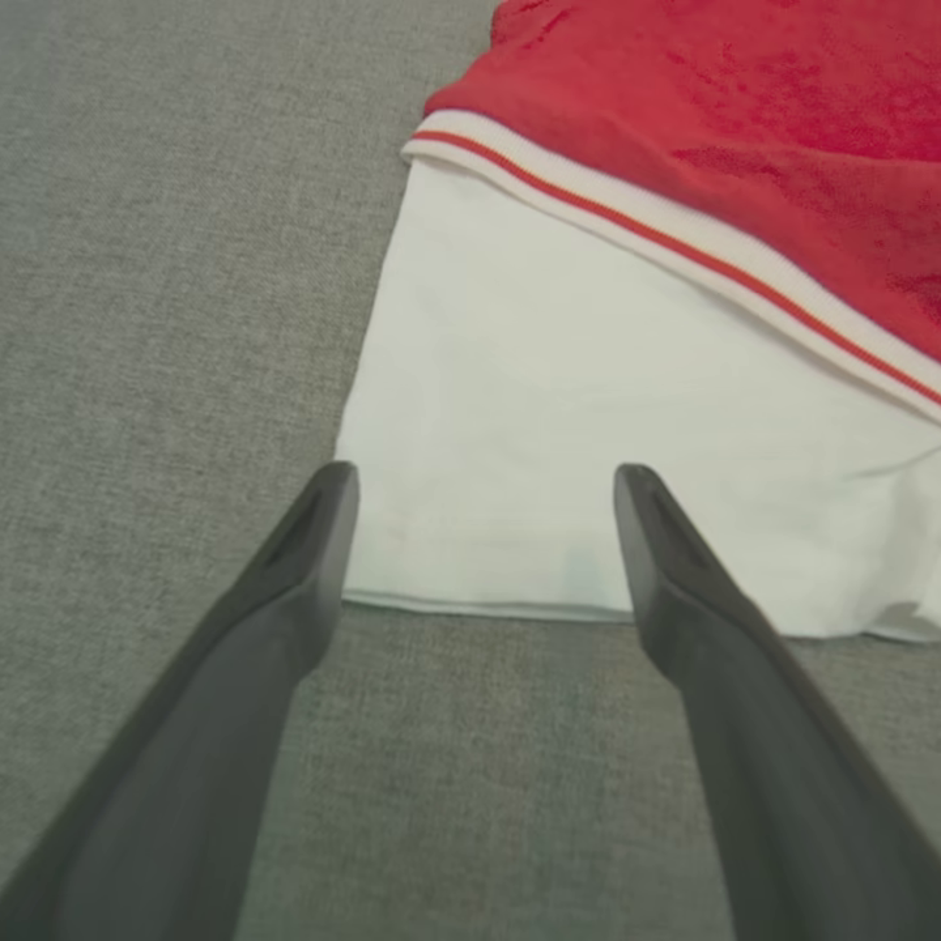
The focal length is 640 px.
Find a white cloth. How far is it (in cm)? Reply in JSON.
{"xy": [556, 367], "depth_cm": 14.3}
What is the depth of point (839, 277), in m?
0.152
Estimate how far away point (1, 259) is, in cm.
14.3
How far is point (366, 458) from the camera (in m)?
0.127
